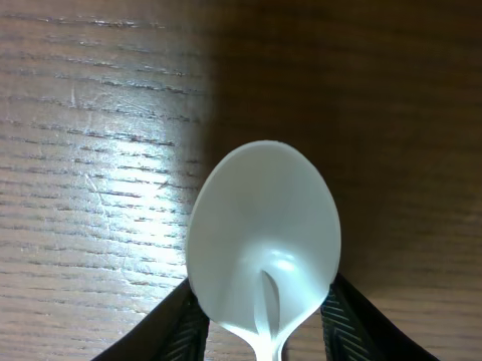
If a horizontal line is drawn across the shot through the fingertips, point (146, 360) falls below it.
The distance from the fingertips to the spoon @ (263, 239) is 26 millimetres.
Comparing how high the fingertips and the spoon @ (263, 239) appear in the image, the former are lower.
